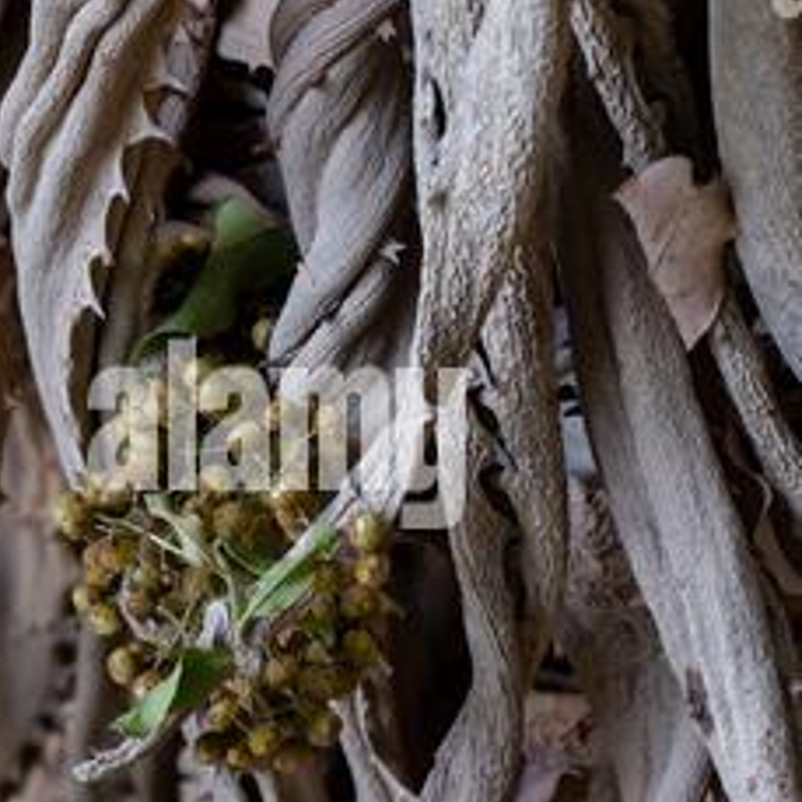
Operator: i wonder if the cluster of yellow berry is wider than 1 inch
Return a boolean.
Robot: true
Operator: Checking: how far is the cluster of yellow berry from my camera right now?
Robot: ~34.8 inches
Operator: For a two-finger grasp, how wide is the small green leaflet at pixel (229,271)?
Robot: ~0.7 inches
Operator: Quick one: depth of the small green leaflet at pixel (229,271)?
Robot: ~38.1 inches
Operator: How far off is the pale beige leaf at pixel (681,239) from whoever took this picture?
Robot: ~35.2 inches
